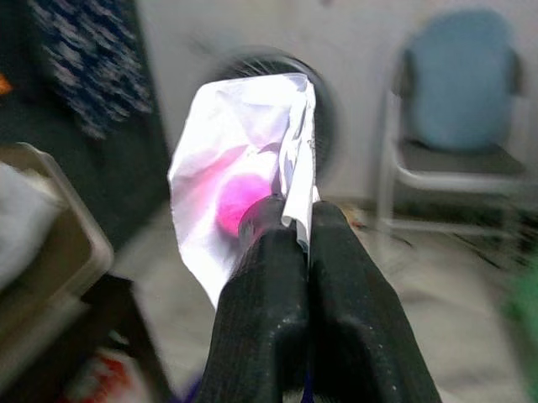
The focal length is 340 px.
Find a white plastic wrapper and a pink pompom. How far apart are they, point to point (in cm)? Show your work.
White plastic wrapper: at (249, 125), depth: about 11.8 cm
Pink pompom: at (244, 191), depth: about 11.5 cm
Gap across the image: about 2.3 cm
Depth gap = 11.8 - 11.5 = 0.3 cm
Distance = sqrt(gap across the image^2 + depth gap^2) = sqrt(2.3^2 + 0.3^2) = 2.3 cm
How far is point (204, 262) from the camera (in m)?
0.11
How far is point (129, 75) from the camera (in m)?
1.19
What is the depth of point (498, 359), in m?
0.90
